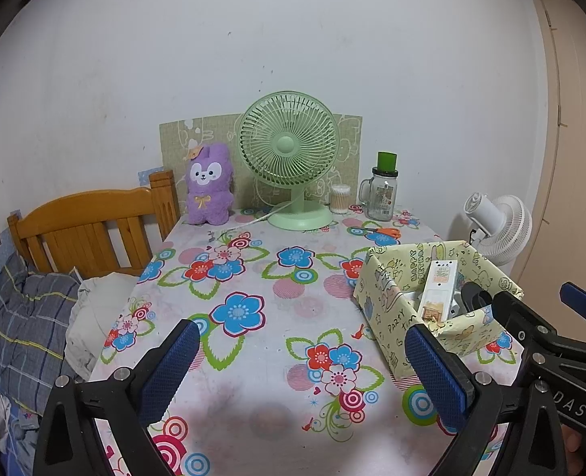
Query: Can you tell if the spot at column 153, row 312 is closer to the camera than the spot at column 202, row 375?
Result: no
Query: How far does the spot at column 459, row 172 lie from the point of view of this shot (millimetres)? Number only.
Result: 754
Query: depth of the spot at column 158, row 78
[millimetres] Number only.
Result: 528
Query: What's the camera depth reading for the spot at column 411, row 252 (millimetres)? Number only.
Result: 332
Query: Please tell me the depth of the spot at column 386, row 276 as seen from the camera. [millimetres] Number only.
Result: 268
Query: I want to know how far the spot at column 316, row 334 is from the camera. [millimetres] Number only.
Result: 316
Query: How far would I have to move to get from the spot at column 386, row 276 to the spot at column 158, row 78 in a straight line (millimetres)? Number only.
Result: 759
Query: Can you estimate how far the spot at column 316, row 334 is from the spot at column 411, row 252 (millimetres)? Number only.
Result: 181
